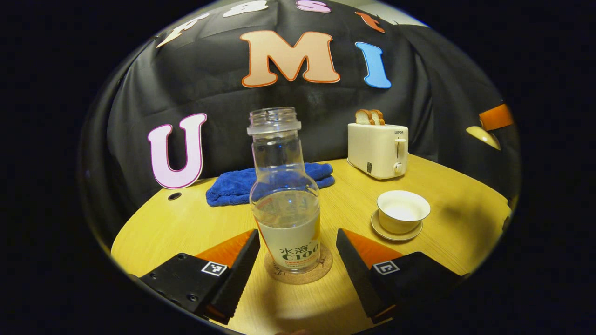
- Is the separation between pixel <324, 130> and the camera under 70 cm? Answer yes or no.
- yes
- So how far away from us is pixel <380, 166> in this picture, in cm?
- 33.8 cm
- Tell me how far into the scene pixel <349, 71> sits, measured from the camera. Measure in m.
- 0.437 m
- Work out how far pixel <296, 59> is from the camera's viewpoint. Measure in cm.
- 37.9 cm
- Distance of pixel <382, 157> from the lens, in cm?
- 32.9 cm
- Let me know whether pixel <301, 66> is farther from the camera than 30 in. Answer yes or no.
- no
